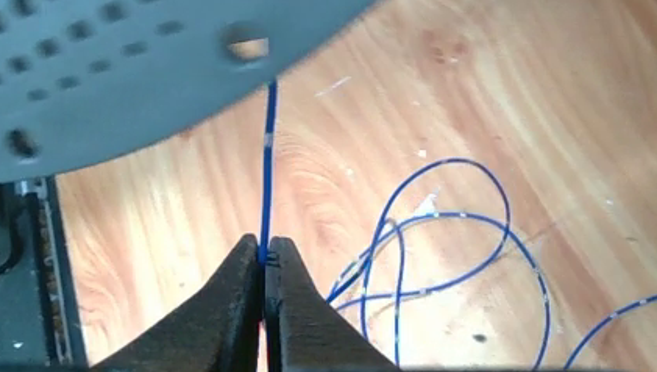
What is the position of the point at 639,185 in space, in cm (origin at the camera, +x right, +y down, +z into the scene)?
(12.8, -0.1, 28.3)

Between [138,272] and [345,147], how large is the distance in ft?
0.50

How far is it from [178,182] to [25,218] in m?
0.14

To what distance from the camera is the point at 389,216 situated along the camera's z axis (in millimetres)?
334

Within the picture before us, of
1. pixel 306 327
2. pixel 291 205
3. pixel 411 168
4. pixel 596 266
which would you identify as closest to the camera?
pixel 306 327

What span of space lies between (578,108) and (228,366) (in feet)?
0.86

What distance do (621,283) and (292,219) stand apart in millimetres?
163

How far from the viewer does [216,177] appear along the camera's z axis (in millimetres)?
397

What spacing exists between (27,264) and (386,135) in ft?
0.90

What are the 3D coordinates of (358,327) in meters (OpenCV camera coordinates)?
(0.014, 0.067, 0.324)

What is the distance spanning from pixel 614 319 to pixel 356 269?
0.385ft

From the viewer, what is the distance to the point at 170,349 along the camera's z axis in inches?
3.31

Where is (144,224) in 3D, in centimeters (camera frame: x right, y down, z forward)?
(-11.5, 2.4, 41.5)

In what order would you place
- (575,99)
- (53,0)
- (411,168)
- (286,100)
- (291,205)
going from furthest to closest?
1. (286,100)
2. (291,205)
3. (411,168)
4. (575,99)
5. (53,0)

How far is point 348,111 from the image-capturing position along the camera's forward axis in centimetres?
36.5

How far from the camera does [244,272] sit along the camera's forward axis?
0.390ft

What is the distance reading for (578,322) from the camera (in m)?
0.28

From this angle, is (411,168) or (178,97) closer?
(178,97)

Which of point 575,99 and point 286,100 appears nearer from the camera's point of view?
point 575,99

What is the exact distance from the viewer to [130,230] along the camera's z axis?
0.42 m

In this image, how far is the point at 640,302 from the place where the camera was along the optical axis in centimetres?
26.9

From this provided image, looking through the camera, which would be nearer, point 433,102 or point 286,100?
point 433,102

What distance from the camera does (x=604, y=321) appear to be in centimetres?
27.3
